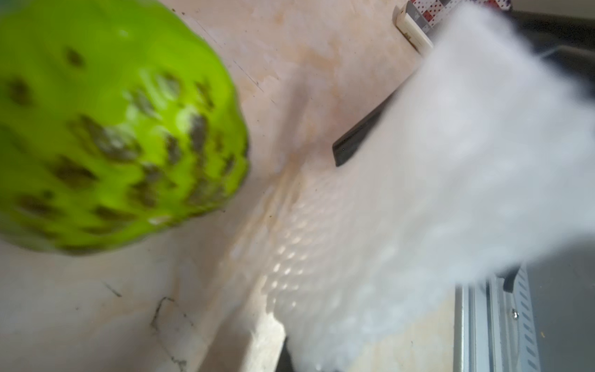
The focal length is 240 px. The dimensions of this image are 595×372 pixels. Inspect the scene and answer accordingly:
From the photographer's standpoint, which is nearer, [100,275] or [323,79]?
[100,275]

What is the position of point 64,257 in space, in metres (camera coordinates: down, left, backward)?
(0.025, 0.087, -0.092)

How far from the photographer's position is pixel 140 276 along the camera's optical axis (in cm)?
10.1

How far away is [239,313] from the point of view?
4.50 inches

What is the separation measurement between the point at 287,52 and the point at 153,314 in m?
0.184

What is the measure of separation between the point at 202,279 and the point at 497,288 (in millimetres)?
287

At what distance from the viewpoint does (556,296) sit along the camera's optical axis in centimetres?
30.1

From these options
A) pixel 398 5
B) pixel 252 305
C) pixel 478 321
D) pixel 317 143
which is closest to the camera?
pixel 252 305

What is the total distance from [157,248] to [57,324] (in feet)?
0.121

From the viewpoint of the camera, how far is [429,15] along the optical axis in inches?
17.63

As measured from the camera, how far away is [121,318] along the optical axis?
9.3 centimetres

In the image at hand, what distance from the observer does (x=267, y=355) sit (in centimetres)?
11.4

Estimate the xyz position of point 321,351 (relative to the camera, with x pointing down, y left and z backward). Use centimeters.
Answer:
(4.7, -0.7, -7.0)

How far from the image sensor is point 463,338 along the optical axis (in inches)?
7.46

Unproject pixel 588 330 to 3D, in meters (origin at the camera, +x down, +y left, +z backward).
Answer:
(0.197, -0.423, -0.321)

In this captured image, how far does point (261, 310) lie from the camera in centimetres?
11.9

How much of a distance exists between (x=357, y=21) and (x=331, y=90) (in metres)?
0.123

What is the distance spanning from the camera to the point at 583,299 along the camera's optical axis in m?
0.355

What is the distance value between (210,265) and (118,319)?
0.037m

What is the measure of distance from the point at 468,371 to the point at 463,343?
0.018 metres

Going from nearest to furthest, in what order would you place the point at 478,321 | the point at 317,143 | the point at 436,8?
1. the point at 317,143
2. the point at 478,321
3. the point at 436,8

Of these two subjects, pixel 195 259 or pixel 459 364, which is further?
pixel 459 364
